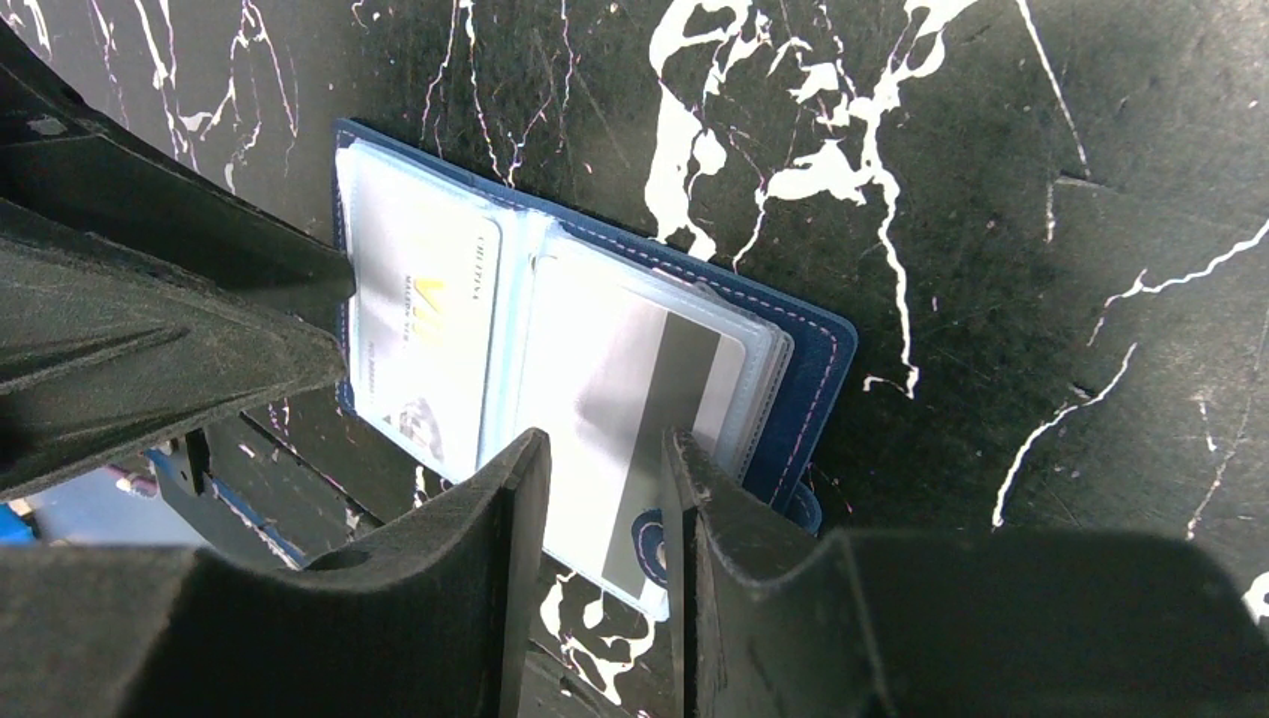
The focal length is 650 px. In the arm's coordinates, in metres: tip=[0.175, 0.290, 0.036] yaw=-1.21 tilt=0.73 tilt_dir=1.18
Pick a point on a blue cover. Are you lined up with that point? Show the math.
Blue cover: at (822, 332)
Spot straight below the gripper: (629, 421)
Error right in the picture: about 0.042 m
Error up in the picture: about 0.028 m
Picture right, in the arm's axes = (cos(yaw), sin(yaw)) = (cos(-1.21), sin(-1.21)) = (0.353, -0.936)
Picture up, in the arm's axes = (-sin(yaw), cos(yaw)) = (0.936, 0.353)
Move = error right * picture right + error up * picture up = 0.042 * (0.353, -0.936) + 0.028 * (0.936, 0.353) = (0.041, -0.029) m
Goal = tip + move = (0.175, 0.290) + (0.041, -0.029) = (0.216, 0.261) m
Length of the move = sqrt(0.041^2 + (-0.029)^2) = 0.050 m
Lined up (within 0.02 m)? 0.050 >= 0.02, so no
